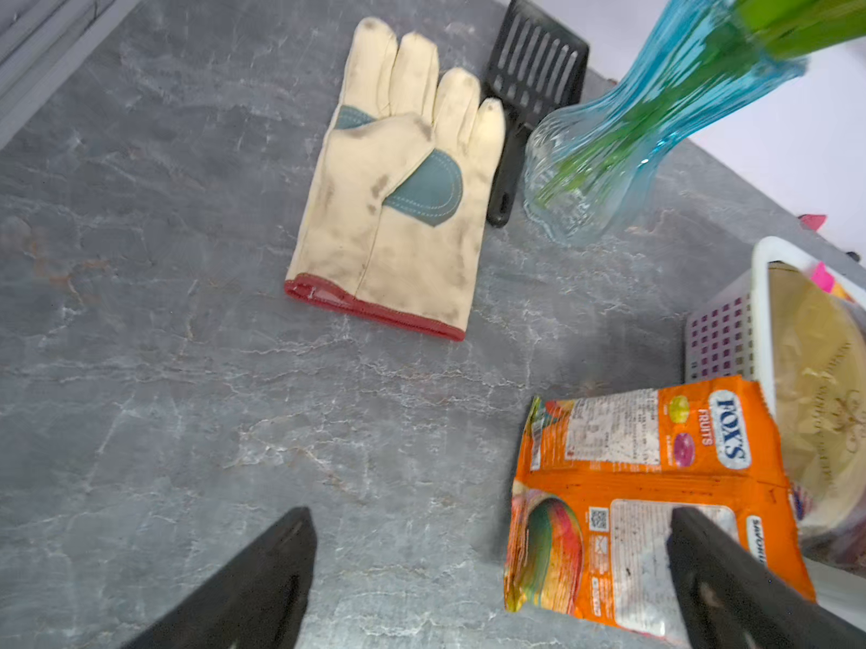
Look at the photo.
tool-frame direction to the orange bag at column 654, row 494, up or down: down
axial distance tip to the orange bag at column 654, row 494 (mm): 75
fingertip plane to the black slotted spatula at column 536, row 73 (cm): 38
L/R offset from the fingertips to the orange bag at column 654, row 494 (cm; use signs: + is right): +9
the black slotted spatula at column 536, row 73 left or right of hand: right
